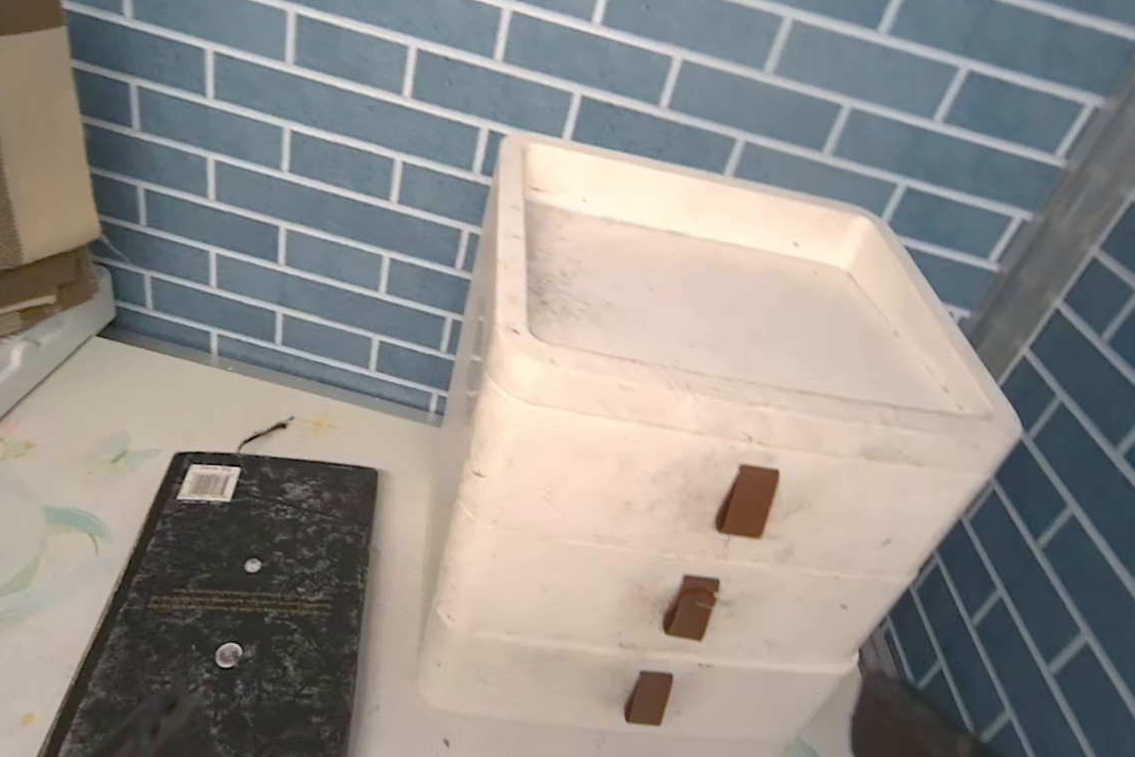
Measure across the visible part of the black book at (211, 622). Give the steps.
Real size: about 15.4 cm
Edges: (105, 610), (362, 639)
Size in pixels = sqrt((362 - 105)^2 + (639 - 610)^2) = 259 px
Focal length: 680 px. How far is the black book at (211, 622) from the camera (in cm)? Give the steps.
Distance = focal length * real size / size in pixels = 680 * 15.4 / 259 = 40.4 cm
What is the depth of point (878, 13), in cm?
44.7
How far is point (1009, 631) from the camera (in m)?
0.499
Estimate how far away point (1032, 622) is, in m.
0.481
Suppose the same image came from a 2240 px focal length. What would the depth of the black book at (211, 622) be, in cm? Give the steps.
Distance = focal length * real size / size in pixels = 2240 * 15.4 / 259 = 133.2 cm
